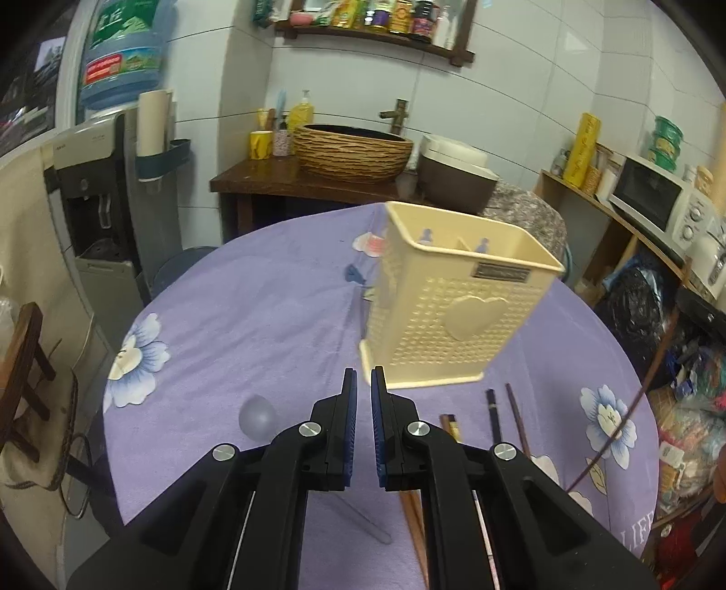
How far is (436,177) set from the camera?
669 millimetres

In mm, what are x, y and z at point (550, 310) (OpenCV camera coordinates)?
(330, 10, 414)

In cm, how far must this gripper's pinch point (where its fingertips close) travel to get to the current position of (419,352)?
11.2

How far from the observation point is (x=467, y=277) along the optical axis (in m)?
0.174

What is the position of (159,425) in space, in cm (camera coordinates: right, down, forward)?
(-17.6, 10.4, 17.6)

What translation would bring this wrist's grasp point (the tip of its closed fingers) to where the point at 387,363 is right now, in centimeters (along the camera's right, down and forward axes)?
(2.0, 1.5, 10.4)

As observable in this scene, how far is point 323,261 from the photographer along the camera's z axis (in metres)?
0.392

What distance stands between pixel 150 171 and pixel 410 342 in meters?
0.704

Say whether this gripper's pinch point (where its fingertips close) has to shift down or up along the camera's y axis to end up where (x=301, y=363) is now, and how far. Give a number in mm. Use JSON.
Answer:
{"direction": "down", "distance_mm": 22}

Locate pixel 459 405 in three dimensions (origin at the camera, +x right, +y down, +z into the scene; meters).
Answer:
(0.094, 0.099, 0.253)

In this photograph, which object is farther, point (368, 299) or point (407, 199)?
point (407, 199)

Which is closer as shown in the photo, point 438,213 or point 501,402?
point 438,213

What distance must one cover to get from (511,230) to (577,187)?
109.5 cm

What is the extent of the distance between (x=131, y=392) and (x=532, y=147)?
1503mm

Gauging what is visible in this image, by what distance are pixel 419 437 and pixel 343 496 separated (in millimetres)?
151

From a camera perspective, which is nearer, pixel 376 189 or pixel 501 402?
pixel 501 402

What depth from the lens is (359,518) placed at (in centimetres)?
16.1

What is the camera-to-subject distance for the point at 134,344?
0.705 ft

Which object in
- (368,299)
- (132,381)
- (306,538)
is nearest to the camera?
(306,538)

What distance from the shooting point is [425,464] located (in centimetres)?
6.4

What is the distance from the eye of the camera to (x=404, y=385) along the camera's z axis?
0.847 feet

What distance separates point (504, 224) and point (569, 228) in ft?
4.096

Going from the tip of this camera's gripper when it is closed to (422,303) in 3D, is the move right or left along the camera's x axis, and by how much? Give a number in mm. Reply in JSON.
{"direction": "right", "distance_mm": 39}

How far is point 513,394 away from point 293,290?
11.40 inches

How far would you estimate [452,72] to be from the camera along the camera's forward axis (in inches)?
30.88

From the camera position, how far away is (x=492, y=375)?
0.947 feet

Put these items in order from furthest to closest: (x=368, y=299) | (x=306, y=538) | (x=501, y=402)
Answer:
1. (x=368, y=299)
2. (x=501, y=402)
3. (x=306, y=538)
